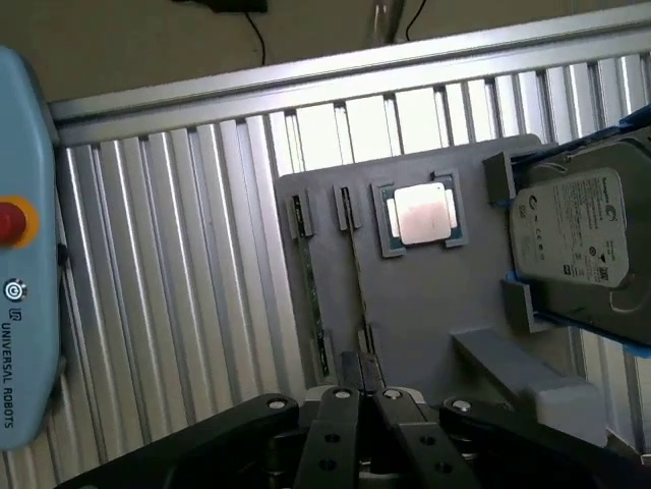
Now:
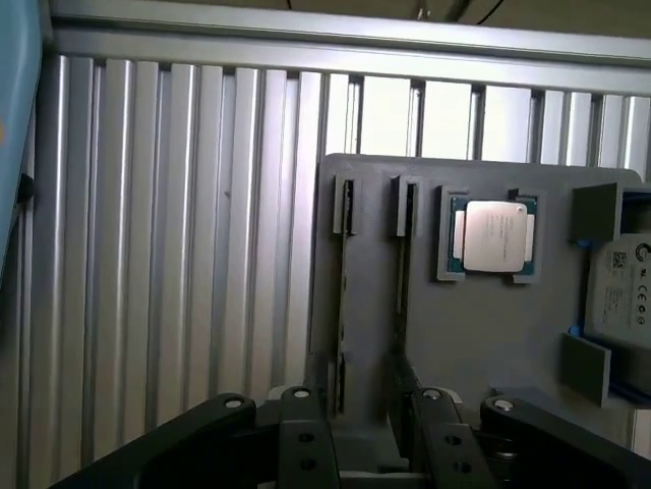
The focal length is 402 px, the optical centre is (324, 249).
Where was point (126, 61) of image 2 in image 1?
[114, 141]
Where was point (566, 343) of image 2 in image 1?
[504, 287]
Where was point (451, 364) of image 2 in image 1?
[412, 321]
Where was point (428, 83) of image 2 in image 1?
[347, 102]
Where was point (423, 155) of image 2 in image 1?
[355, 160]
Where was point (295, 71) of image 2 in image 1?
[241, 118]
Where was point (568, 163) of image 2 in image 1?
[477, 138]
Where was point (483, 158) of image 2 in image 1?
[404, 150]
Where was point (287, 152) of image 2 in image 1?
[249, 181]
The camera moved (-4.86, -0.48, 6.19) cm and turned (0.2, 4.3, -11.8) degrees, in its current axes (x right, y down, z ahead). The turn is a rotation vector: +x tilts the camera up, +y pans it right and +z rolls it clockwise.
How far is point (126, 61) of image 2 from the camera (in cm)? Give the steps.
In image 1: (114, 141)
Lens distortion: small
Corrected for the turn = (114, 141) rotated by (-0.2, -4.3, 11.8) degrees = (102, 93)
Parallax in y = 93 − 61 = 32 px
Pixels from centre = 93 − 249 = -156 px
Depth = (focal length × move down − pixels from centre × move ahead) / parallax = (402 × (-0.48) − (-156) × 6.19) / 32 = (-192.96 − (-965.64)) / 32 = 772.68 / 32 = 24.1 cm
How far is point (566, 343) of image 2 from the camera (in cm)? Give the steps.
In image 1: (504, 287)
Lens distortion: small
Corrected for the turn = (504, 287) rotated by (-0.2, -4.3, 11.8) degrees = (458, 319)
Parallax in x = 458 − 566 = -108 px
Pixels from centre = 458 − 324 = 134 px
Depth = (focal length × move right − pixels from centre × move ahead) / parallax = (402 × (-4.86) − 134 × 6.19) / (-108) = (-1953.72 − 829.46) / (-108) = -2783.18 / (-108) = 25.8 cm
